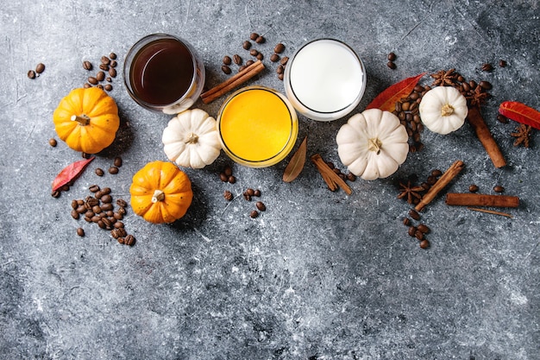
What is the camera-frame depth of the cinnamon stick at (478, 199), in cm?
79.6
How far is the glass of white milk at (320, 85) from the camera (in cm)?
76.4
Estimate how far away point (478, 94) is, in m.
0.798
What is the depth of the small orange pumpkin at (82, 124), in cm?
78.4
